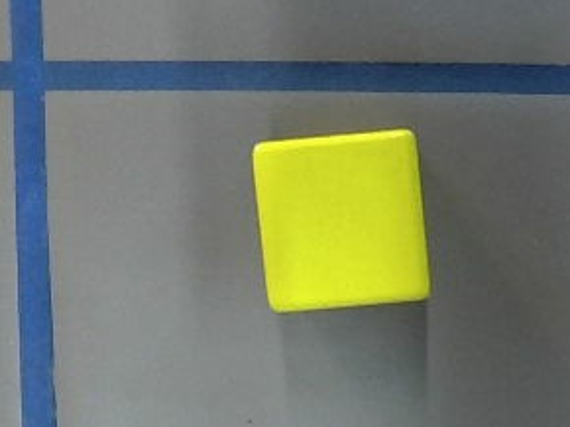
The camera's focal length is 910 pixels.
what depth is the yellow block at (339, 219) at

26.6 centimeters.

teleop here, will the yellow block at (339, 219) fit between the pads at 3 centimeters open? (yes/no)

No.

